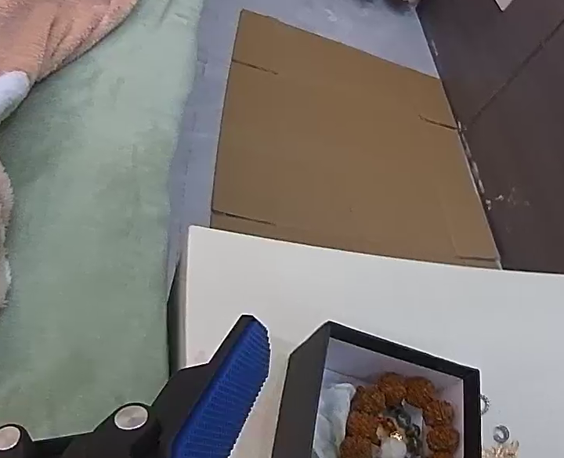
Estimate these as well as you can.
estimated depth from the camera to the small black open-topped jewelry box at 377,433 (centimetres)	25.4
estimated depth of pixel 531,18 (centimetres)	108.2
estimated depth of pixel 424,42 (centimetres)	157.9
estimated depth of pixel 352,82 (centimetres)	127.2
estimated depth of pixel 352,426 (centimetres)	25.4
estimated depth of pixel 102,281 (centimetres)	28.6
